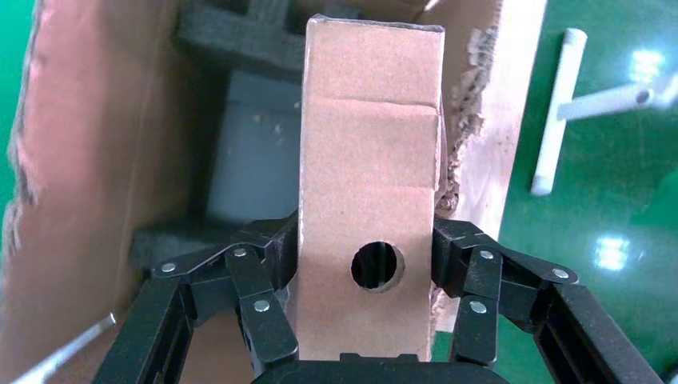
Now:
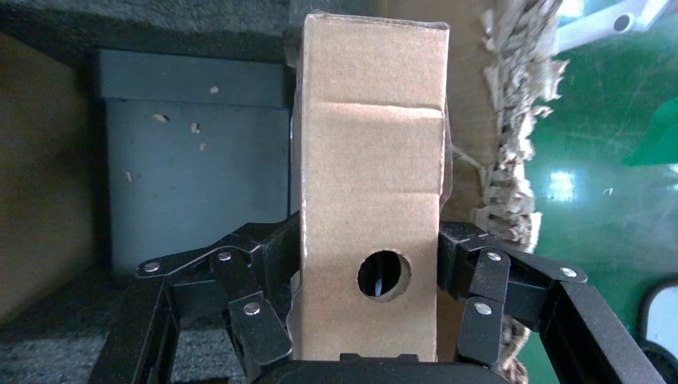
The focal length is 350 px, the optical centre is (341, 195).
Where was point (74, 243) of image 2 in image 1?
[184, 191]
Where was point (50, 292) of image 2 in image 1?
[166, 218]
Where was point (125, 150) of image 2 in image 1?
[230, 135]
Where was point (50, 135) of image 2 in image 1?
[189, 118]
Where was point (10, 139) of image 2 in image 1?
[172, 116]
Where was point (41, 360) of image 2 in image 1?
[164, 252]
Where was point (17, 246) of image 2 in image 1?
[160, 182]
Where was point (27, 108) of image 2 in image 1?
[183, 99]
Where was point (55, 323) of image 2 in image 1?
[172, 234]
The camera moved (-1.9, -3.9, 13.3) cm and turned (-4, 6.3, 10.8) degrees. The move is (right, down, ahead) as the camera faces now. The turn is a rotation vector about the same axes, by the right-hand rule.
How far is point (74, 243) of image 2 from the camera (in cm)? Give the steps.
Match in image 1: (184, 191)
Lens distortion: small
With the camera's turn undone = (184, 191) rotated by (4, -6.3, -10.8) degrees = (135, 201)
Disparity in x = 135 − 74 = 61 px
Pixels from centre = 135 − 341 = -206 px
Depth = (focal length × move right − pixels from centre × move ahead) ÷ disparity = (350 × (-1.9) − (-206) × 13.3) ÷ 61 = (-665 − (-2739.8)) ÷ 61 = 2074.8 ÷ 61 = 34.0 cm
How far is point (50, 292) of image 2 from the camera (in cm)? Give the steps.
Match in image 1: (166, 218)
Lens distortion: small
With the camera's turn undone = (166, 218) rotated by (4, -6.3, -10.8) degrees = (122, 232)
Disparity in x = 122 − 50 = 72 px
Pixels from centre = 122 − 341 = -219 px
Depth = (focal length × move right − pixels from centre × move ahead) ÷ disparity = (350 × (-1.9) − (-219) × 13.3) ÷ 72 = (-665 − (-2912.7)) ÷ 72 = 2247.7 ÷ 72 = 31.2 cm
